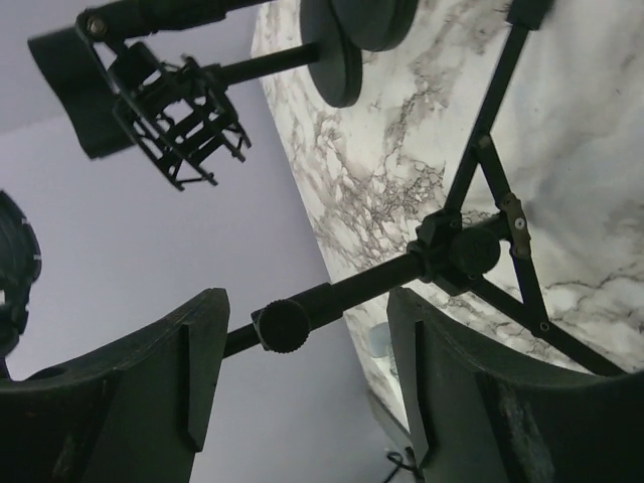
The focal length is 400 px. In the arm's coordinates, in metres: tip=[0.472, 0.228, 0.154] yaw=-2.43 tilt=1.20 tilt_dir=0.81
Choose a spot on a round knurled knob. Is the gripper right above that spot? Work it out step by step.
Round knurled knob: pixel (283, 324)
Where the gripper would land: (587, 195)
Error right in the picture: about -0.001 m
Error up in the picture: about -0.019 m
Picture right, in the arm's axes = (cos(yaw), sin(yaw)) = (cos(-2.43), sin(-2.43)) = (-0.757, -0.653)
Picture up, in the arm's axes = (-sin(yaw), cos(yaw)) = (0.653, -0.757)
Move = error right * picture right + error up * picture up = -0.001 * (-0.757, -0.653) + (-0.019) * (0.653, -0.757) = (-0.012, 0.015) m
Target = tip + move = (0.472, 0.228) + (-0.012, 0.015) = (0.460, 0.243) m
Length of the move = sqrt((-0.012)^2 + 0.015^2) = 0.019 m
Lined up (within 0.02 m)? 0.019 < 0.02, so yes
